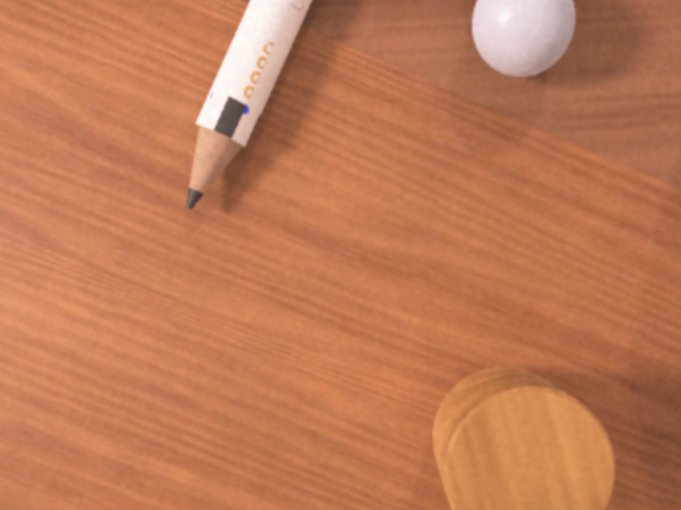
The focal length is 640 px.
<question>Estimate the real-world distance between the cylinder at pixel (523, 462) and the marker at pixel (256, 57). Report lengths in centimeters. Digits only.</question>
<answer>15.2</answer>
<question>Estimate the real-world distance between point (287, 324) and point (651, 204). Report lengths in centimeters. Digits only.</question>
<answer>13.8</answer>
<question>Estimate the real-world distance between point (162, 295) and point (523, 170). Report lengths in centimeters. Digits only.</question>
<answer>13.5</answer>
